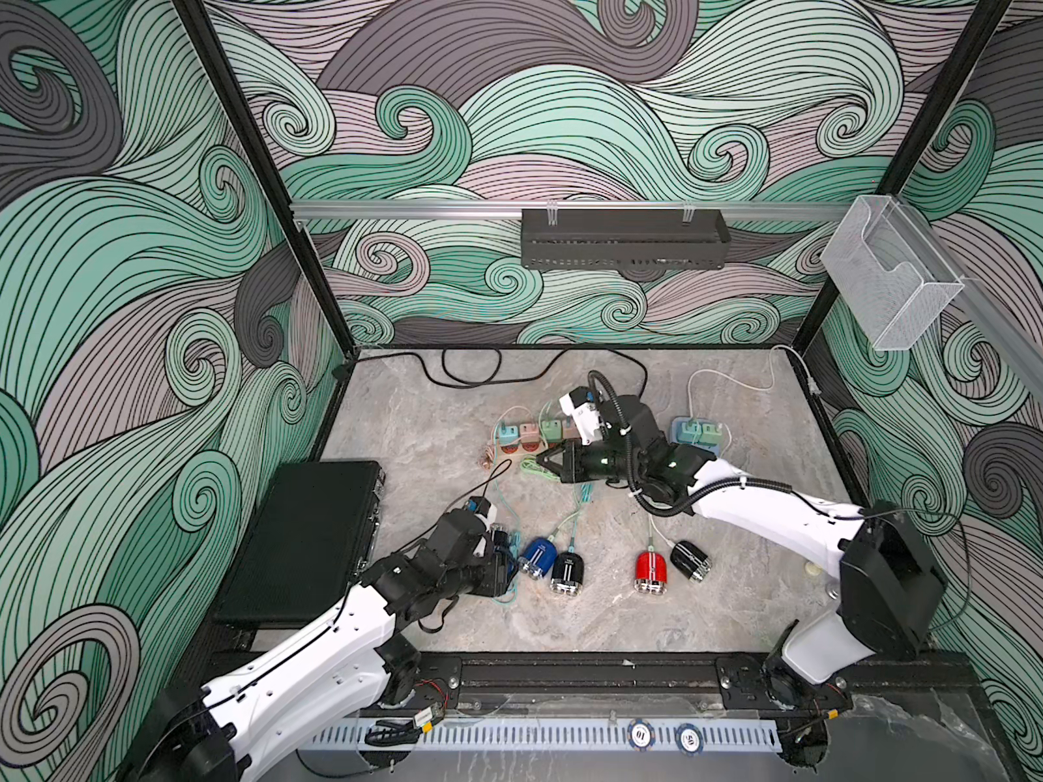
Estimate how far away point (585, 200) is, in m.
0.971
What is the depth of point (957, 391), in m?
0.799
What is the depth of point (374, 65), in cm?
79.5
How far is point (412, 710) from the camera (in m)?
0.724
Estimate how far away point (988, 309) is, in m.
0.716
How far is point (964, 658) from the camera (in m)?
0.779
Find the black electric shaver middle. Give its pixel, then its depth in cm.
(568, 573), 83.5 cm
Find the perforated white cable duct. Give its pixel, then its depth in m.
(601, 734), 0.713 m
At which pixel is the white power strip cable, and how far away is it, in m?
(815, 388), 1.188 m
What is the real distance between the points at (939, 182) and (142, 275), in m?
1.274
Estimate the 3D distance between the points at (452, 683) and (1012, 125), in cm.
119.9
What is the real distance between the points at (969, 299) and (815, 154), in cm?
37.8
